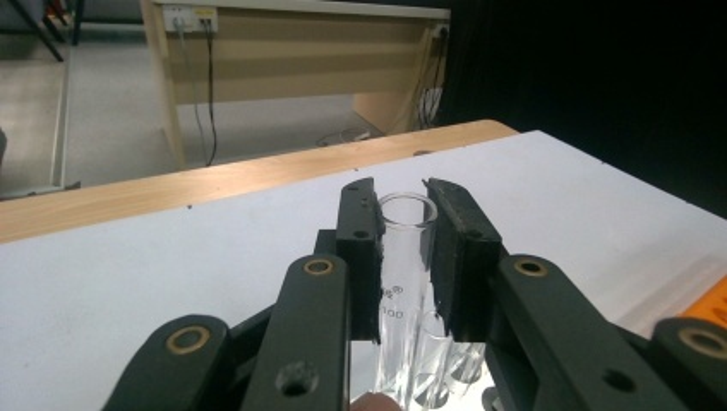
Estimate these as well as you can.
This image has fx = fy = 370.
(1) Looking at this photo, what's the depth of pixel (345, 26)? Tell me briefly.
Solution: Pixel (345, 26) has a depth from the camera of 1.576 m.
(2) Give the range difference of pixel (662, 163) relative to pixel (501, 194). Tell me briefly.
Solution: The depth of pixel (662, 163) exceeds that of pixel (501, 194) by 0.573 m.
(3) What's the difference between how far pixel (314, 108) is and how far pixel (552, 161) is from the camera? Tell me briefly.
Solution: The extra depth of pixel (314, 108) over pixel (552, 161) is 1.863 m.
(4) Looking at this photo, is pixel (456, 178) or pixel (624, 358) farther from where the picture was taken? Tell me briefly.
Solution: Of pixel (456, 178) and pixel (624, 358), the one with the larger depth is pixel (456, 178).
(5) Compute the norm of the vector from pixel (501, 194) to pixel (552, 161). Tell me briefly.
Solution: As the crow flies, pixel (501, 194) to pixel (552, 161) is 0.166 m.
(6) Not the pixel distance, the real one: how far is pixel (624, 358) from pixel (345, 26)? Tell me briefly.
Solution: The direct distance between pixel (624, 358) and pixel (345, 26) works out to 1.716 m.
(7) What distance separates pixel (456, 178) from pixel (662, 163)? Tell me briefly.
Solution: The Euclidean distance from pixel (456, 178) to pixel (662, 163) measures 0.917 m.
